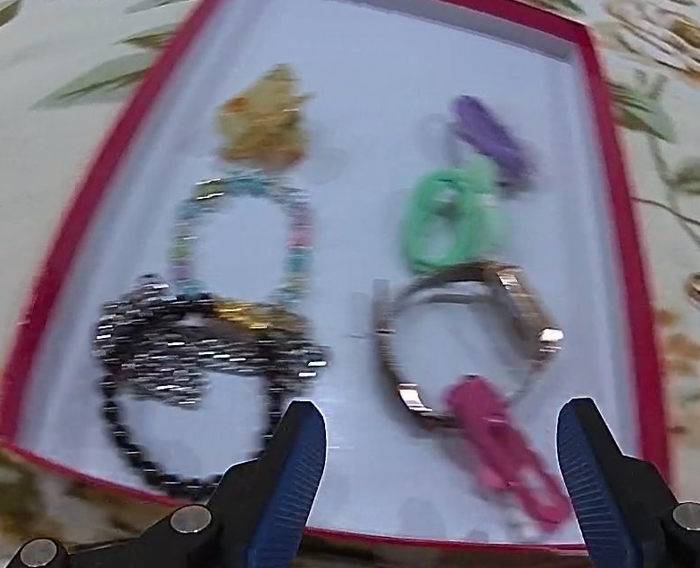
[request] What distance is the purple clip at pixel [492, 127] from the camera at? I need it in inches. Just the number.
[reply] 9.5
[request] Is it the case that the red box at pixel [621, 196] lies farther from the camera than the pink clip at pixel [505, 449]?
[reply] yes
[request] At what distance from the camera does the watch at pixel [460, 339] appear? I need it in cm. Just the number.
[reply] 19.8
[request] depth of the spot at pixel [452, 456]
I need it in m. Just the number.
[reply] 0.175
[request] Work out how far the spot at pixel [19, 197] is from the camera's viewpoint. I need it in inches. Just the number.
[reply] 8.3
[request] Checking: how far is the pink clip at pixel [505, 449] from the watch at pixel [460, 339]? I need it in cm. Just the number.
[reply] 4.8
